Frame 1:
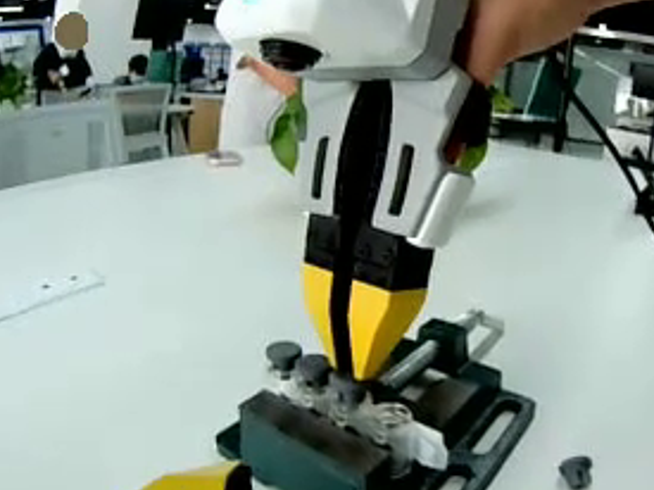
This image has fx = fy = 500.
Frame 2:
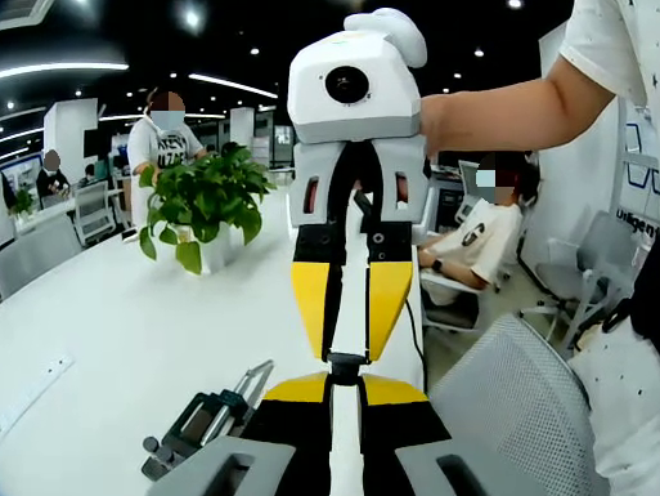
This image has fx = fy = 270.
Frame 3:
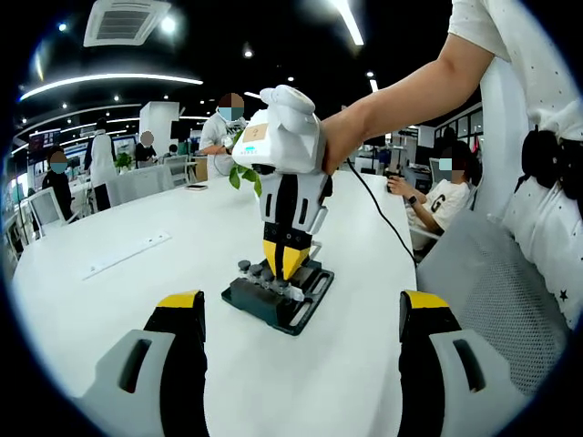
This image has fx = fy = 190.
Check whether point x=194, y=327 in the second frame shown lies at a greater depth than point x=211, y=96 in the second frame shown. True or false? False.
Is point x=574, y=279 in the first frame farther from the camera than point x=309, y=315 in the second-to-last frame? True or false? True.
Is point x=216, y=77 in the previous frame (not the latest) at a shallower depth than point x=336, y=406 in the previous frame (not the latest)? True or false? False.
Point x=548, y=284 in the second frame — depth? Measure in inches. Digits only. 53.9
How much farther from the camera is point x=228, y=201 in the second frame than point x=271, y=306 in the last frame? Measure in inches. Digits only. 13.9
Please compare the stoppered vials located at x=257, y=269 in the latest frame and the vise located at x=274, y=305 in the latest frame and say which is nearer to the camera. vise
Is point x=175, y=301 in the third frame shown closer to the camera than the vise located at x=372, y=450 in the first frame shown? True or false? True.
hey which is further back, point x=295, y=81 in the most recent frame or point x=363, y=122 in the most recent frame point x=295, y=81 in the most recent frame
